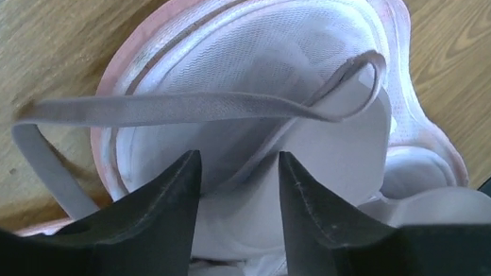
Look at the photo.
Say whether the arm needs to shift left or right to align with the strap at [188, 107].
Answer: From the hand's current position, the strap at [188, 107] is to the left.
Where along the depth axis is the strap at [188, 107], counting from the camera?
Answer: The strap at [188, 107] lies at roughly 14.5 cm from the camera.
